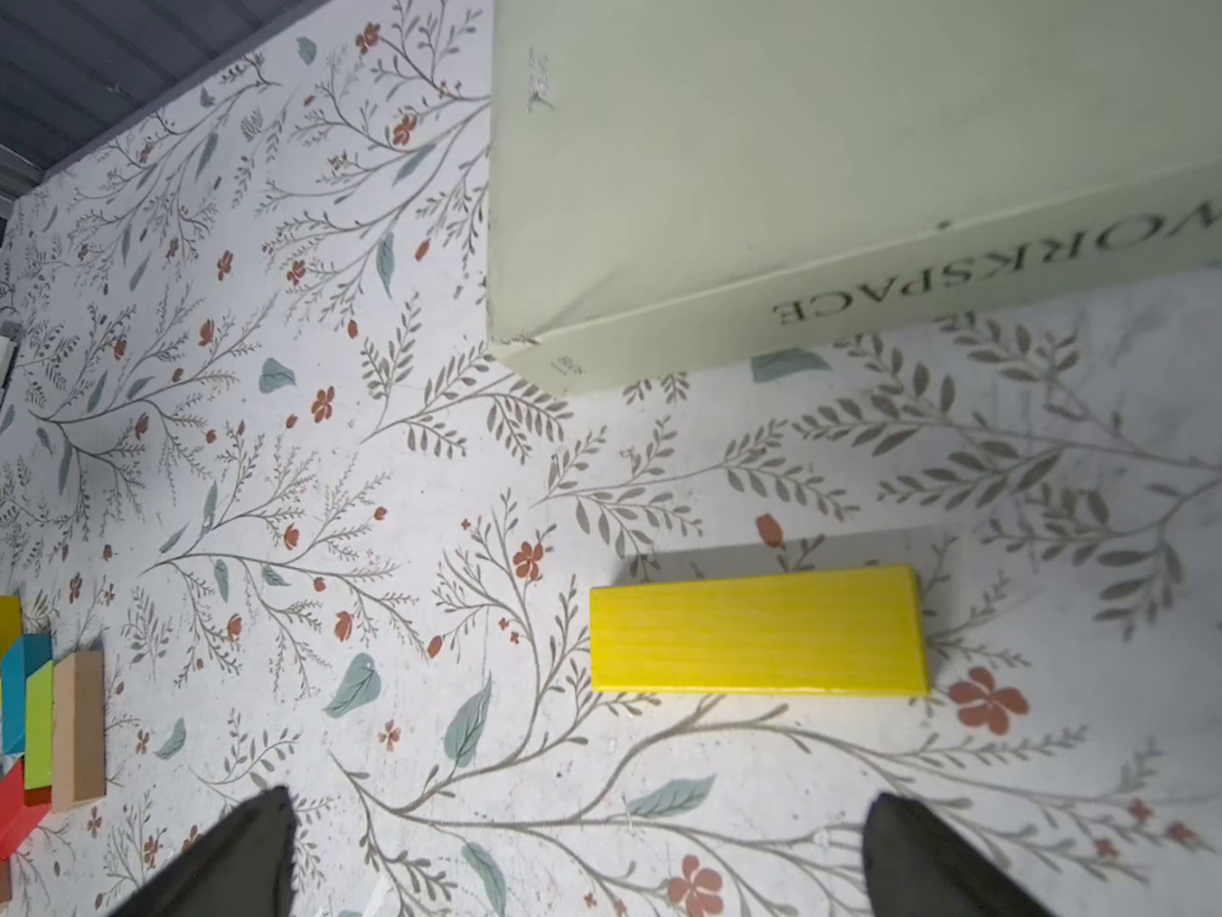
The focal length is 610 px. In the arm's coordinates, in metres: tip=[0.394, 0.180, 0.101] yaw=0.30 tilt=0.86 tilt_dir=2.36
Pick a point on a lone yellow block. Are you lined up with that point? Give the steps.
Lone yellow block: pixel (754, 632)
Spot straight below the gripper: (742, 759)
Error right in the picture ≈ 0.009 m
Error up in the picture ≈ 0.032 m
Picture right, in the arm's axes = (cos(yaw), sin(yaw)) = (cos(0.30), sin(0.30)) = (0.955, 0.296)
Picture up, in the arm's axes = (-sin(yaw), cos(yaw)) = (-0.296, 0.955)
Move = error right × picture right + error up × picture up = 0.009 × (0.955, 0.296) + 0.032 × (-0.296, 0.955) = (-0.001, 0.033) m
Goal = tip + move = (0.394, 0.180) + (-0.001, 0.033) = (0.393, 0.213) m
Distance to move = √((-0.001)² + 0.033²) = 0.033 m
Lined up (within 0.02 m)? 0.033 ≥ 0.02, so no
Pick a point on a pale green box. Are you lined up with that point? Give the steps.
Pale green box: pixel (779, 138)
Spot straight below the gripper: (742, 759)
Error right in the picture ≈ 0.030 m
Error up in the picture ≈ 0.146 m
Picture right, in the arm's axes = (cos(yaw), sin(yaw)) = (cos(0.30), sin(0.30)) = (0.955, 0.296)
Picture up, in the arm's axes = (-sin(yaw), cos(yaw)) = (-0.296, 0.955)
Move = error right × picture right + error up × picture up = 0.030 × (0.955, 0.296) + 0.146 × (-0.296, 0.955) = (-0.015, 0.148) m
Goal = tip + move = (0.394, 0.180) + (-0.015, 0.148) = (0.379, 0.328) m
Distance to move = √((-0.015)² + 0.148²) = 0.149 m
Lined up (within 0.02 m)? 0.149 ≥ 0.02, so no
